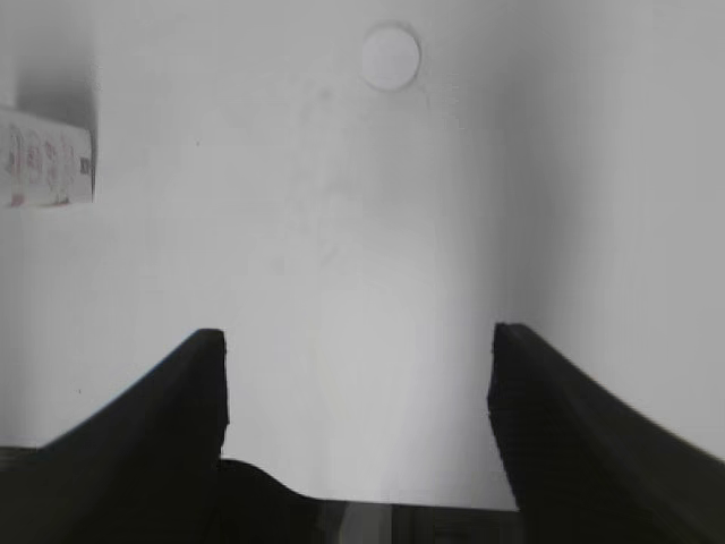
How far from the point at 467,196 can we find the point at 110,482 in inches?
12.10

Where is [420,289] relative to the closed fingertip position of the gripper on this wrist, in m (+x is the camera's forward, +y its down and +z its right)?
(0.243, 0.000, 0.038)

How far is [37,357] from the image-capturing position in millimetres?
408

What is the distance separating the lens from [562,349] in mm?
354

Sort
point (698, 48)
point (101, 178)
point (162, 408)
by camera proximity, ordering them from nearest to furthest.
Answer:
point (162, 408) < point (698, 48) < point (101, 178)

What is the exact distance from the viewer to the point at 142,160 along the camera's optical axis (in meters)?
0.381

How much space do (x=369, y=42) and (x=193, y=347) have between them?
293 mm

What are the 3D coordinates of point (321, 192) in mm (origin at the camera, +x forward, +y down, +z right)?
(367, -39, -29)

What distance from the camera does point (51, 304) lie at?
400 millimetres

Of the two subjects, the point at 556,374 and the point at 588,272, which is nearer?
the point at 556,374

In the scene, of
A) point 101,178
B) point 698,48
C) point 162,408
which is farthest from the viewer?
point 101,178

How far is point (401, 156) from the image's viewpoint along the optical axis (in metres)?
0.358

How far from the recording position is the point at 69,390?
1.339ft

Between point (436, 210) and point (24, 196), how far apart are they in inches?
9.66

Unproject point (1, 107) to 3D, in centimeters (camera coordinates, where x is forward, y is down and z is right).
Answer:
(30.6, -7.9, -19.8)

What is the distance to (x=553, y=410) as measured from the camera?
89 mm

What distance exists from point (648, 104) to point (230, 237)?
27.5cm

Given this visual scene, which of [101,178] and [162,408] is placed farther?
[101,178]

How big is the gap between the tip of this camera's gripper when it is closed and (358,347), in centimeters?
25.6

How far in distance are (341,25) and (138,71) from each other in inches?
5.48

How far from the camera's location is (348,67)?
35.7 cm

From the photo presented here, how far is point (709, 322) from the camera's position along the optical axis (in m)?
0.339

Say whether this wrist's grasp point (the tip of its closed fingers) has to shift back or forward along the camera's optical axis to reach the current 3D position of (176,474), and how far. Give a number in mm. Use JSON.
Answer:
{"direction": "back", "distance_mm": 29}

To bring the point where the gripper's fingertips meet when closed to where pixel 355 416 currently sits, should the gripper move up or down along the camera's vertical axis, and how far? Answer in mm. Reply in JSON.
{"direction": "down", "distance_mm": 87}

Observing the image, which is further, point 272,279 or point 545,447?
point 272,279

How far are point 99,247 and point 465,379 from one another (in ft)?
0.879

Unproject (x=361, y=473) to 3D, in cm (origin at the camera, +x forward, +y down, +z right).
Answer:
(38.1, 15.2, -0.2)
